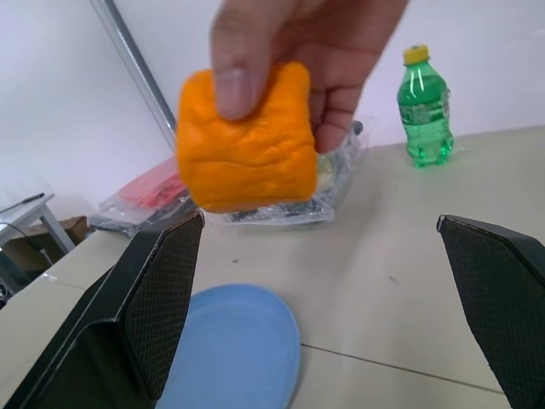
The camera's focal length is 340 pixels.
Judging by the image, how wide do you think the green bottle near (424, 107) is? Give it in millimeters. 68
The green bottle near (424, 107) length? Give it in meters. 0.166
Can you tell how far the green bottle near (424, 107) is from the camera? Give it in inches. 18.4
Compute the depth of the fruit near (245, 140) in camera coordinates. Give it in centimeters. 12.6
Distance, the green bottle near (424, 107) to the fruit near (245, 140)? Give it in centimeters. 42.5
